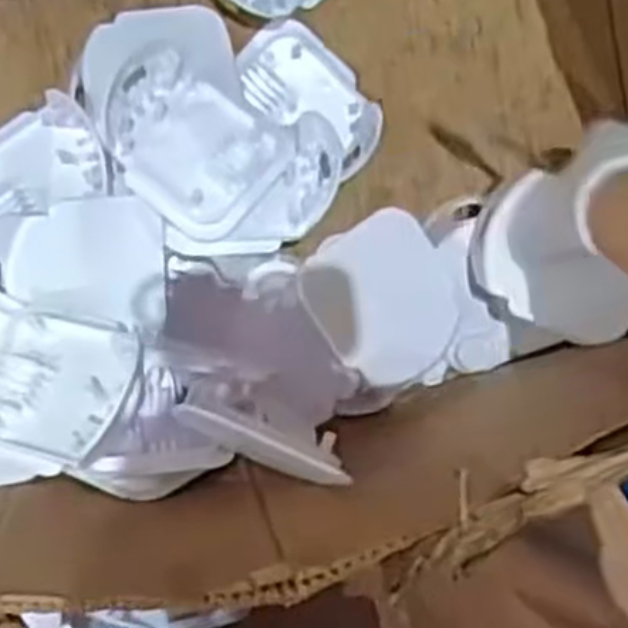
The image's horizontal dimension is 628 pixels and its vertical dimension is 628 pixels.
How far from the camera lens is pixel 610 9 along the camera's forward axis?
26.51 inches

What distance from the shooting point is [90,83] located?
24.04 inches

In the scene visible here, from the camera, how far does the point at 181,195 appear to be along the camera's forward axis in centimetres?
59.2

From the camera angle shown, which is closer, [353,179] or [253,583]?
[253,583]

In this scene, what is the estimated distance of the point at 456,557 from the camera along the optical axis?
44.6 centimetres

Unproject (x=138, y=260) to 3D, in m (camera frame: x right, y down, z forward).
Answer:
(-0.102, -0.031, 0.611)

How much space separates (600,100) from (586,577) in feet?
1.226

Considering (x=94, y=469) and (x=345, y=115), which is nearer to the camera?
(x=94, y=469)

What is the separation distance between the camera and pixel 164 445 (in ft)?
1.807

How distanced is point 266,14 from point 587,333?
27.2 cm

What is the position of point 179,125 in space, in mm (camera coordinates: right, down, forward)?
(-78, -109, 607)

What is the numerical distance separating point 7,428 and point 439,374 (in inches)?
10.80

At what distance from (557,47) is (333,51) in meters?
0.141

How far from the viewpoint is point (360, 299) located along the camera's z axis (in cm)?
60.4

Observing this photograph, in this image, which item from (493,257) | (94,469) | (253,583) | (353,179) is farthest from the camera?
(353,179)

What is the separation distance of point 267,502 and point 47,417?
122 mm

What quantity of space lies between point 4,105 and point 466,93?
0.953 ft

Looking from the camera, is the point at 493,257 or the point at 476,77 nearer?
the point at 493,257

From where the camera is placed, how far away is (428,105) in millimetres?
679

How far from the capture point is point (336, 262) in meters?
0.600

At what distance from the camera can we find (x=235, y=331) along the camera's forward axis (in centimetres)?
66.4

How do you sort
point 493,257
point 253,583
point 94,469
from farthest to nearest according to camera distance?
point 493,257 → point 94,469 → point 253,583

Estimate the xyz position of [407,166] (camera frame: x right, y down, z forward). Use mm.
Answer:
(59, -94, 682)
